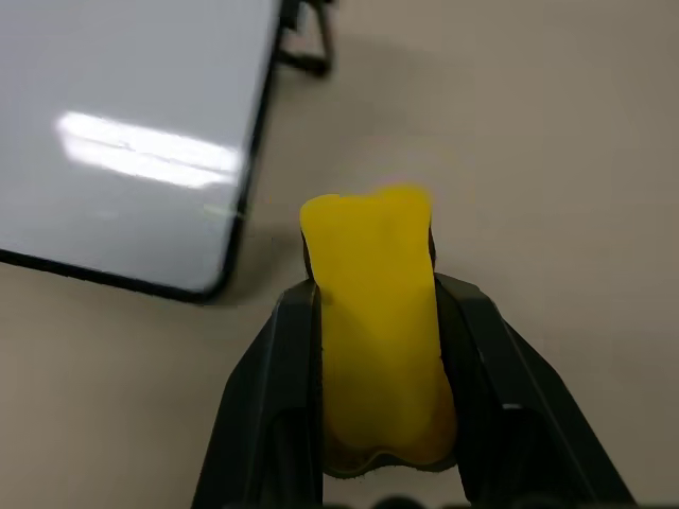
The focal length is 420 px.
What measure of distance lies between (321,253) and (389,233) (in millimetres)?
17

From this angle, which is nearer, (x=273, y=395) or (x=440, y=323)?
(x=273, y=395)

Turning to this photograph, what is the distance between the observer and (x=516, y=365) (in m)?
0.066

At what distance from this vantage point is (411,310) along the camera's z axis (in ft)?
0.289

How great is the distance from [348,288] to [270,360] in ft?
0.100

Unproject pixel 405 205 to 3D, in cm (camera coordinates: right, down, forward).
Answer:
(1.8, -1.2, 10.3)

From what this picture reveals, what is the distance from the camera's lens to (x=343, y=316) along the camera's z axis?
3.50 inches

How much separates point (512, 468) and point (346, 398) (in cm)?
3.1

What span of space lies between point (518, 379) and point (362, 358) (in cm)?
3.0

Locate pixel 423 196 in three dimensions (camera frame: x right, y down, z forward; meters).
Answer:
(0.022, -0.014, 0.105)

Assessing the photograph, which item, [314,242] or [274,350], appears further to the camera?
[314,242]

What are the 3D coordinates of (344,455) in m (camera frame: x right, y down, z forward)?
(0.002, 0.037, 0.077)

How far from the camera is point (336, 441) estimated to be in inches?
3.06

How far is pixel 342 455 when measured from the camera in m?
0.077

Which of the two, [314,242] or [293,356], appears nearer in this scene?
[293,356]

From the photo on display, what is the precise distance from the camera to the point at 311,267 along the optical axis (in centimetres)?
9.9

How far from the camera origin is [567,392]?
2.56 inches

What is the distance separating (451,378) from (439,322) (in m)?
0.012

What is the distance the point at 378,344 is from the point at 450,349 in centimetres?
1.4

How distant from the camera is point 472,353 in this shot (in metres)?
0.070

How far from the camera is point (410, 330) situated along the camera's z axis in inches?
3.37
